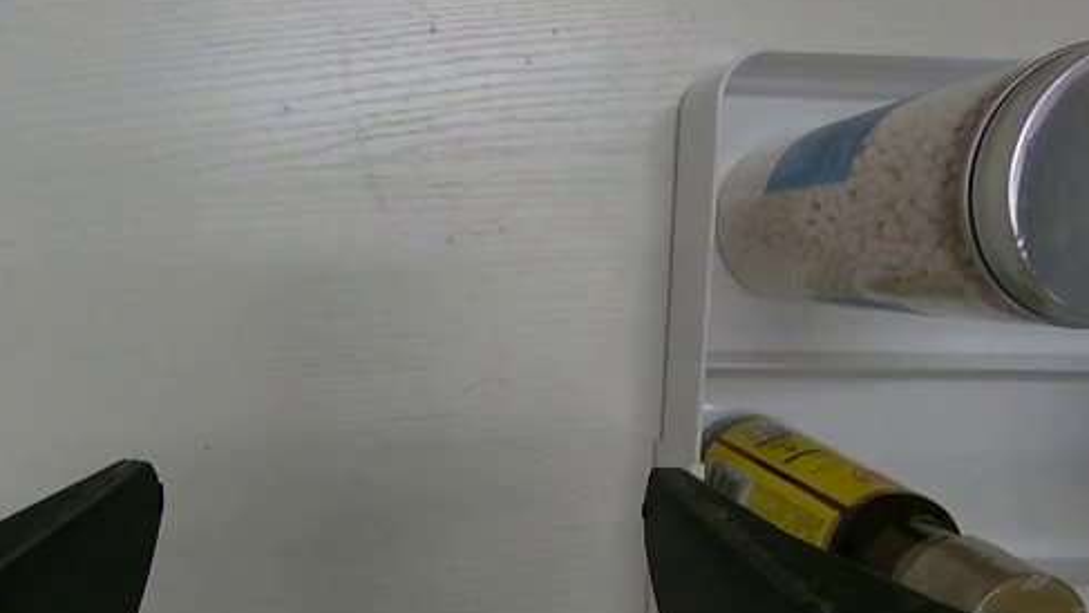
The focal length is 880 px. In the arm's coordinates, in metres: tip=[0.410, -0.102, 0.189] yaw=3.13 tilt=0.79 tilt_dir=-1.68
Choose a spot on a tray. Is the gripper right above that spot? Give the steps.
Tray: pixel (989, 417)
Going straight down, the gripper lands at: (372, 384)
Gap right in the image ≈ 0.237 m
Gap up in the image ≈ -0.014 m
Image right, in the arm's axes = (cos(yaw), sin(yaw)) = (cos(3.13), sin(3.13)) = (-1.000, 0.012)
Image up, in the arm's axes = (-sin(yaw), cos(yaw)) = (-0.012, -1.000)
Move = gap right * image right + gap up * image up = 0.237 * (-1.000, 0.012) + (-0.014) * (-0.012, -1.000) = (-0.237, 0.017) m
Target = tip + move = (0.410, -0.102) + (-0.237, 0.017) = (0.173, -0.085) m
Distance to move = sqrt((-0.237)^2 + 0.017^2) = 0.238 m
Lined up (within 0.02 m)? 0.238 >= 0.02, so no
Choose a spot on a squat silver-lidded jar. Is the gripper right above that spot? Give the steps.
Squat silver-lidded jar: pixel (998, 197)
Going straight down, the gripper lands at: (372, 384)
Gap right in the image ≈ 0.121 m
Gap up in the image ≈ 0.051 m
Image right, in the arm's axes = (cos(yaw), sin(yaw)) = (cos(3.13), sin(3.13)) = (-1.000, 0.012)
Image up, in the arm's axes = (-sin(yaw), cos(yaw)) = (-0.012, -1.000)
Move = gap right * image right + gap up * image up = 0.121 * (-1.000, 0.012) + 0.051 * (-0.012, -1.000) = (-0.122, -0.050) m
Target = tip + move = (0.410, -0.102) + (-0.122, -0.050) = (0.288, -0.152) m
Distance to move = sqrt((-0.122)^2 + (-0.050)^2) = 0.132 m
Lined up (within 0.02 m)? 0.132 >= 0.02, so no
